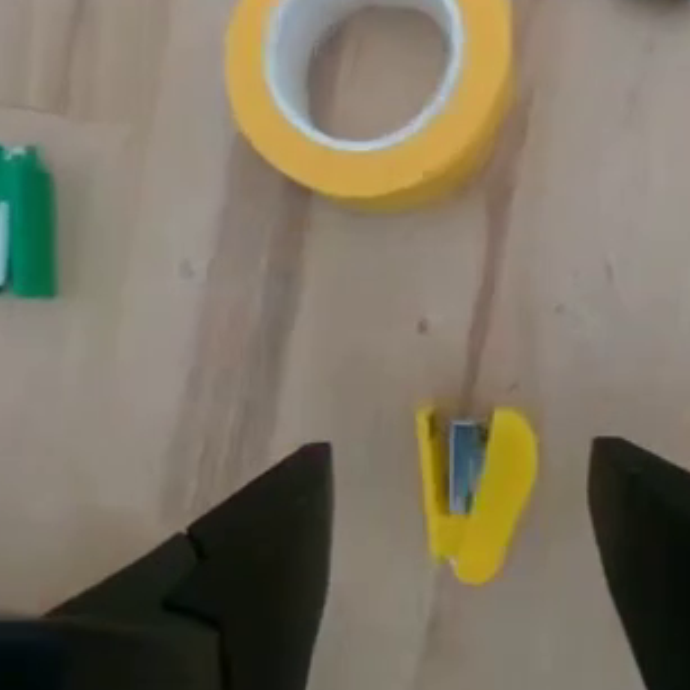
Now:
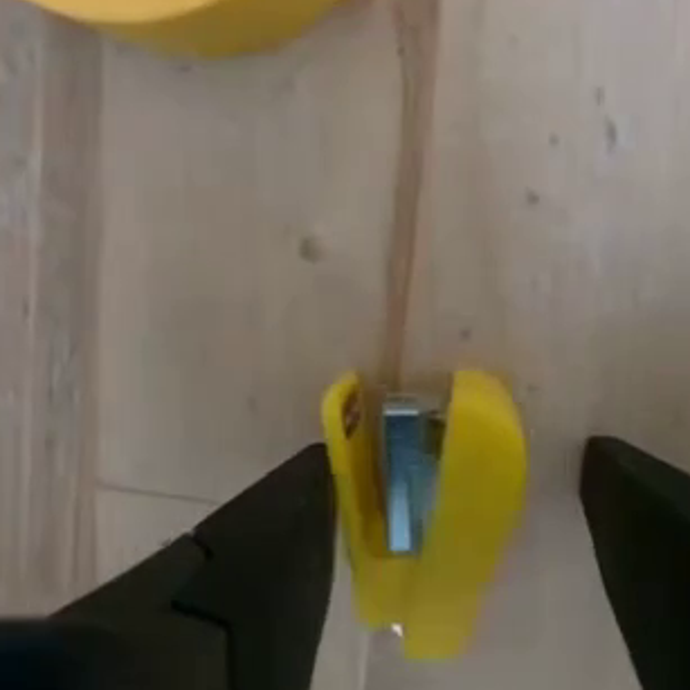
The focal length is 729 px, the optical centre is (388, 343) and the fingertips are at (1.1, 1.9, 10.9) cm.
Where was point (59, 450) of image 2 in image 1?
[246, 443]
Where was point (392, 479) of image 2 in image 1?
[455, 465]
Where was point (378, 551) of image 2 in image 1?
[443, 510]
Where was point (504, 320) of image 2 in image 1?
[538, 381]
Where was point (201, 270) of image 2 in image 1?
[354, 334]
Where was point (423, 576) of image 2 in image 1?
[470, 529]
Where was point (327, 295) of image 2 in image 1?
[430, 355]
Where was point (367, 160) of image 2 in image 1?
[462, 278]
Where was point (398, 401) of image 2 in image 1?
[466, 419]
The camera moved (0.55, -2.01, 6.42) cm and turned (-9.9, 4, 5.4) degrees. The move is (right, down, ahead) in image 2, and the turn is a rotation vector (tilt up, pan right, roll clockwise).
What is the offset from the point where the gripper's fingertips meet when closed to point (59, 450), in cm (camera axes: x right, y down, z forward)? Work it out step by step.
In image 1: (246, 443)
Lens distortion: small
With the camera's turn undone = (246, 443) rotated by (9.9, -4, -5.4) degrees = (198, 332)
Parallax in x = 198 − 59 = 139 px
Pixels from centre = 198 − 388 = -190 px
Depth = (focal length × move right − pixels from centre × move ahead) ÷ parallax = (729 × 0.55 − (-190) × 6.42) ÷ 139 = (400.95 − (-1219.8)) ÷ 139 = 1620.75 ÷ 139 = 11.7 cm
Right of the camera = (x − centre x) × depth ÷ focal length = (59 − 388) × 11.7 ÷ 729 = -5.3 cm
Down from the camera = (y − centre y) × depth ÷ focal length = (450 − 343) × 11.7 ÷ 729 = 1.7 cm
From the fingertips = (right, down, depth) − fingertips = (-5.3, 1.7, 11.7) − (1.1, 1.9, 10.9) = (-6.4, -0.2, 0.8) cm
Between the fingers? no
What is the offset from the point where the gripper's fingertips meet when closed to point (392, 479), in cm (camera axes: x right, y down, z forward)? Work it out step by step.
In image 1: (455, 465)
Lens distortion: small
With the camera's turn undone = (455, 465) rotated by (9.9, -4, -5.4) degrees = (408, 333)
Parallax in y = 333 − 479 = -146 px
Pixels from centre = 333 − 343 = -10 px
Depth = (focal length × move down − pixels from centre × move ahead) ÷ parallax = (729 × (-2.01) − (-10) × 6.42) ÷ (-146) = (-1465.29 − (-64.2)) ÷ (-146) = -1401.09 ÷ (-146) = 9.6 cm
Right of the camera = (x − centre x) × depth ÷ focal length = (392 − 388) × 9.6 ÷ 729 = 0.1 cm
Down from the camera = (y − centre y) × depth ÷ focal length = (479 − 343) × 9.6 ÷ 729 = 1.8 cm
From the fingertips = (right, down, depth) − fingertips = (0.1, 1.8, 9.6) − (1.1, 1.9, 10.9) = (-1.0, -0.1, -1.3) cm
Between the fingers? yes
